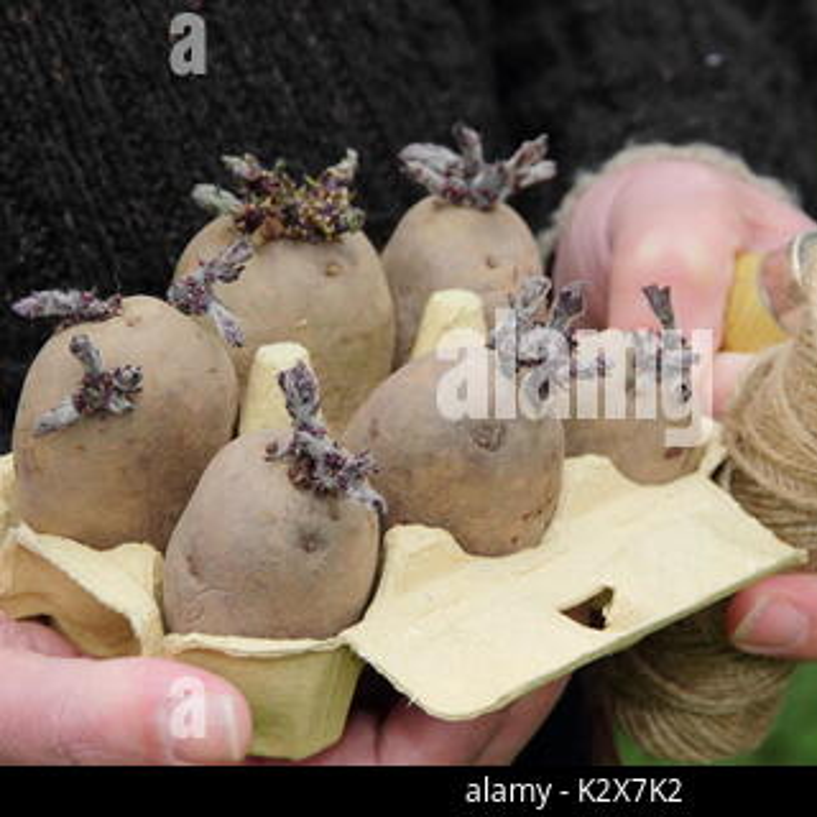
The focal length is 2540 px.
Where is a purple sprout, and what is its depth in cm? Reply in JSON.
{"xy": [287, 200], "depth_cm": 64.3}
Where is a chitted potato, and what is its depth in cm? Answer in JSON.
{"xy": [302, 277], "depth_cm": 63.9}
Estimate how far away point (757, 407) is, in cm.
69.8
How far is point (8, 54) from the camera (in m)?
0.69
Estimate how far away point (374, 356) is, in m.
0.66
